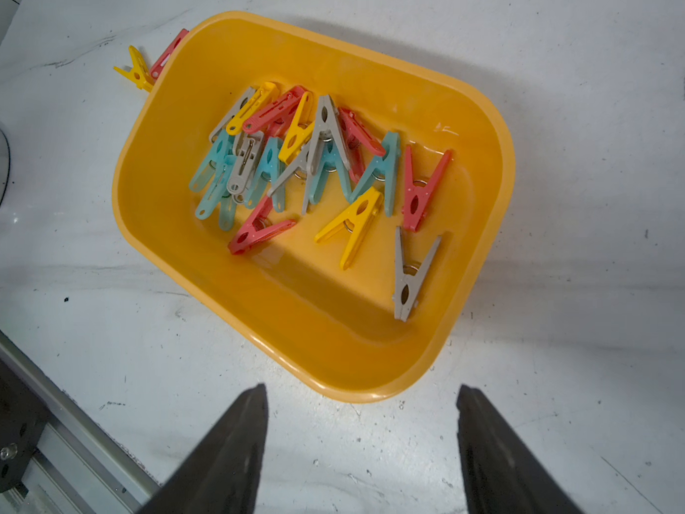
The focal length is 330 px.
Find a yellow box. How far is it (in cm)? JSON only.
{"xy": [316, 313], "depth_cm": 23.7}
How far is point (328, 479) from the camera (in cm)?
21.9
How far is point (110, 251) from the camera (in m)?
0.316
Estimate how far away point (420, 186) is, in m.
0.232
